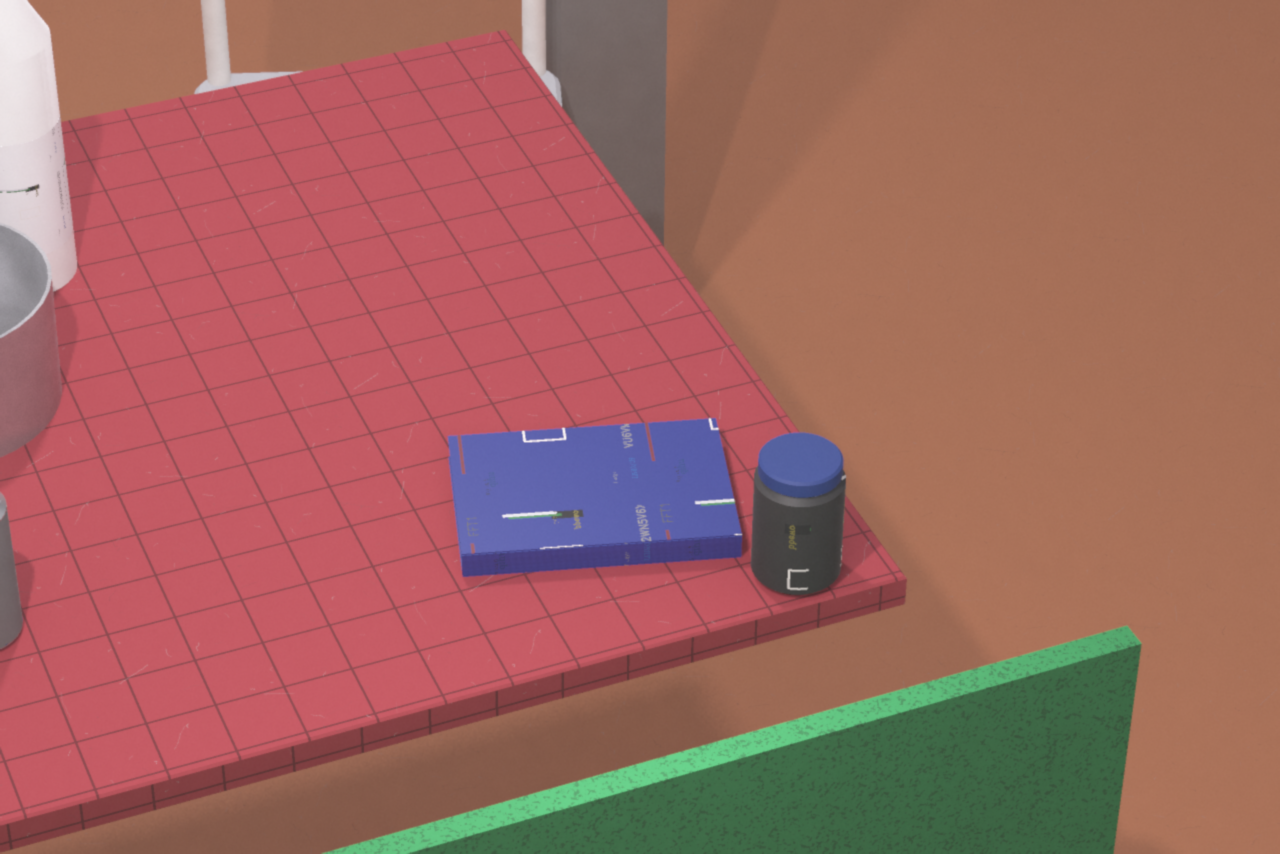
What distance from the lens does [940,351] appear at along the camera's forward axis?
14.371 feet

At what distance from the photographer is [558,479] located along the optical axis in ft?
8.64

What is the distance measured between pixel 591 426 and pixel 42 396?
17.48 inches

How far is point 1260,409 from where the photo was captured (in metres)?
4.29

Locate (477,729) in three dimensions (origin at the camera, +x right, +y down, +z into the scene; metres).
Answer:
(-0.185, 0.344, 3.806)

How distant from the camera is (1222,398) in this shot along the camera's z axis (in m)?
4.30

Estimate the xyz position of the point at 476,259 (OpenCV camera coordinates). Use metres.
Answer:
(-0.142, -0.146, 2.910)

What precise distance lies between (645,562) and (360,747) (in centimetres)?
28.0

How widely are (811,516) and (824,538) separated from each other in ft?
0.09

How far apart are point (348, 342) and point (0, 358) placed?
316 millimetres

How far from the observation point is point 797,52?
496.3cm

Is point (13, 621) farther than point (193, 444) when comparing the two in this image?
No

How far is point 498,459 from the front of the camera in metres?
2.65

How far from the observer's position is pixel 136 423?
8.935 ft

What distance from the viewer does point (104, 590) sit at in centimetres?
256.0

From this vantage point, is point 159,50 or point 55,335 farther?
point 159,50

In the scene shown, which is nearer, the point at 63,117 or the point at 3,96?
the point at 3,96
